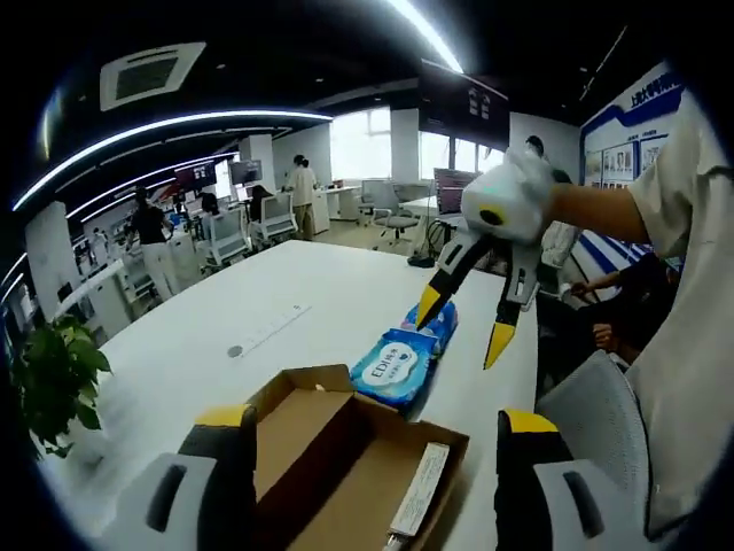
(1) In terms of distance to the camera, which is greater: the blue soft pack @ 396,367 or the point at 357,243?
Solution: the point at 357,243
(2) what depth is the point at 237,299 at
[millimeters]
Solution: 688 millimeters
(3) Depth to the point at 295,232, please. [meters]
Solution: 2.985 meters
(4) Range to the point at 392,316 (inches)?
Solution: 23.1 inches
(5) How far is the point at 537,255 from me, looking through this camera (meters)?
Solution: 0.195 meters
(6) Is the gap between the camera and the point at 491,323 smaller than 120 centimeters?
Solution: yes
